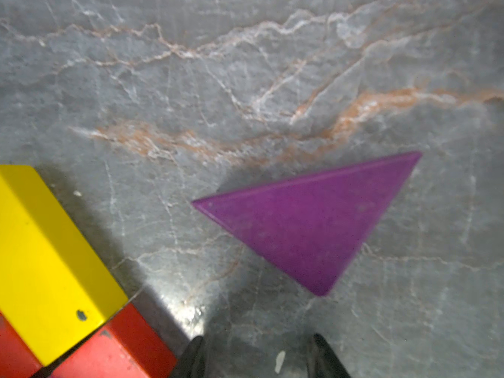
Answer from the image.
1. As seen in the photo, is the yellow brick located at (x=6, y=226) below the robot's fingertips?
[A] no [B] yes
A
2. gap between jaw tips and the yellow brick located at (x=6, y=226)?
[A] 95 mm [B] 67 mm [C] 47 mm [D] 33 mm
A
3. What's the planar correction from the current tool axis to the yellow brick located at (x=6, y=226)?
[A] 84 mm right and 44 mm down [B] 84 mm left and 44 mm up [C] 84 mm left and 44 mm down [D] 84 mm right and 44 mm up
B
